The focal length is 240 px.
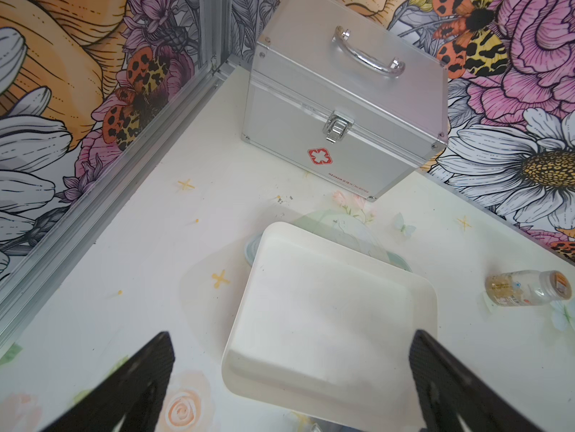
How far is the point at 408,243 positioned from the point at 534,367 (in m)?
0.27

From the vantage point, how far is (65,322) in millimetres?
266

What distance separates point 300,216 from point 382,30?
278mm

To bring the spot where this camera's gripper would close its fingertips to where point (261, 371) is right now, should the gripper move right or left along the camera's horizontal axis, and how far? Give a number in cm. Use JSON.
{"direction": "left", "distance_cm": 3.3}

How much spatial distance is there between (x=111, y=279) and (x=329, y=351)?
0.28 metres

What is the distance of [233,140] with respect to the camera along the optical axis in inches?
15.41

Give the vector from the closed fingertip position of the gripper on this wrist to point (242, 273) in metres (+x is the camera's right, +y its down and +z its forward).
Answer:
(-0.062, 0.022, 0.229)

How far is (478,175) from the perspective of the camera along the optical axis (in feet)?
1.52

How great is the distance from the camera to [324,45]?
28.6 centimetres

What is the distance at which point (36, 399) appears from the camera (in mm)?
242

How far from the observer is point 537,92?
32.6 cm

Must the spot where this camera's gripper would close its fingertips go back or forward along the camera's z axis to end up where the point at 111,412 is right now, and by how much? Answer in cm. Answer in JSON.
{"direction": "back", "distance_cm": 3.0}

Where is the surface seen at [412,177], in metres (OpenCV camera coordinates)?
(0.246, -0.072, 0.466)

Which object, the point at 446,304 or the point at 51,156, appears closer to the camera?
the point at 51,156

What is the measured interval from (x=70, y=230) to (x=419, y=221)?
1.764ft

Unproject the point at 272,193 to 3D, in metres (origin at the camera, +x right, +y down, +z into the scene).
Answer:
(-0.023, -0.033, 0.377)

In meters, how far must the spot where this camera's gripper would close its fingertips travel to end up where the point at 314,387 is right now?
0.25

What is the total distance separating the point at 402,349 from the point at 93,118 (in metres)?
0.50

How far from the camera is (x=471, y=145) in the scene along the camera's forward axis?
0.42 metres

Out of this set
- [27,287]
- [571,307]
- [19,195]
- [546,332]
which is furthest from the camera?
[571,307]

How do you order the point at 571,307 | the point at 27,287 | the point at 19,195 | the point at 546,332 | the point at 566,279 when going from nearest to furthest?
the point at 19,195
the point at 27,287
the point at 566,279
the point at 546,332
the point at 571,307

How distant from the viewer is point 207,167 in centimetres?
36.4

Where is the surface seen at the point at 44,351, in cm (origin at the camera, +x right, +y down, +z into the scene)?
(-24.5, 12.7, 25.5)

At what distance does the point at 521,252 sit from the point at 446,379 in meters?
0.58

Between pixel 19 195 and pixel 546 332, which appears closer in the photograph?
pixel 19 195

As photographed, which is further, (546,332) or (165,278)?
(546,332)

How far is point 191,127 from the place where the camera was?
380mm
